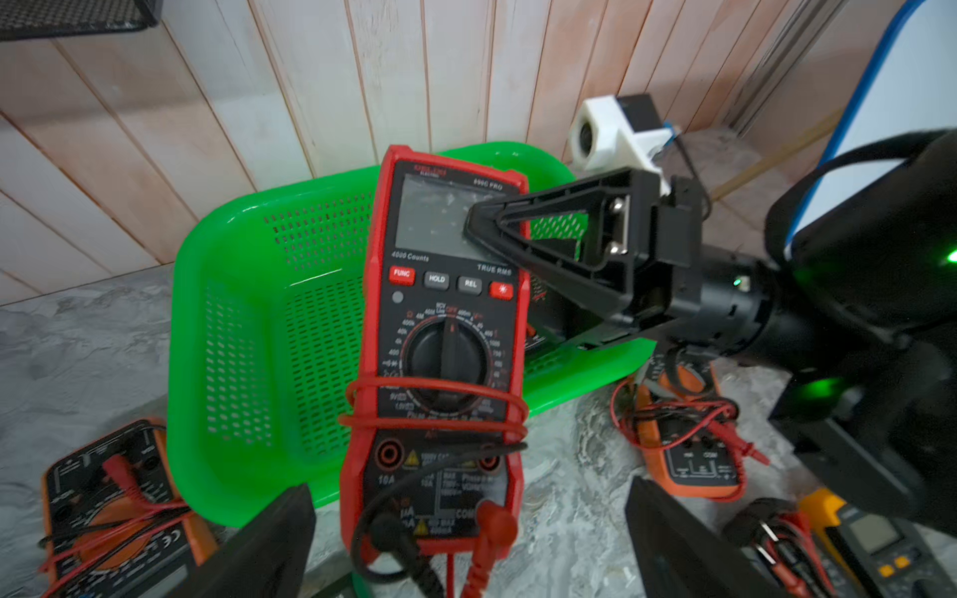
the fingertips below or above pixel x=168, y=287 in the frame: below
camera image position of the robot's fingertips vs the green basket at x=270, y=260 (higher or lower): lower
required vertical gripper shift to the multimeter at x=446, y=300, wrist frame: up: 0.9 in
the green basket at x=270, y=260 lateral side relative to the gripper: left
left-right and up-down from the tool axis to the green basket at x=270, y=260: left: 8.2 in / down: 1.2 in
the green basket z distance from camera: 13.8 in
